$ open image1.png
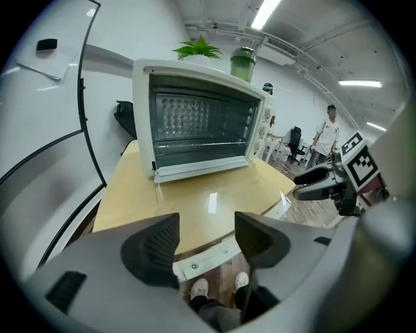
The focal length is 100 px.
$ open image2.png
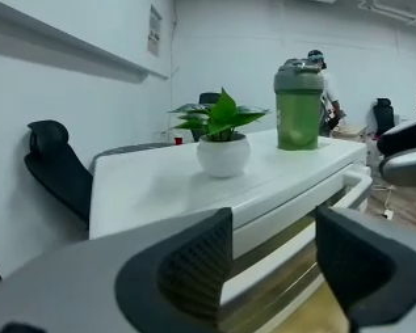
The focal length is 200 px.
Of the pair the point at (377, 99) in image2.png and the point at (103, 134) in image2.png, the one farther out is the point at (377, 99) in image2.png.
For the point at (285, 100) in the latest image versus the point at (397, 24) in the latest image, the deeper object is the point at (397, 24) in the latest image.
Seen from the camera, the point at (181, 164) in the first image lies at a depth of 10.6 in.
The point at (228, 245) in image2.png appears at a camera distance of 4.0 in.
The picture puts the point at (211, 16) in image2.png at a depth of 99.5 in.
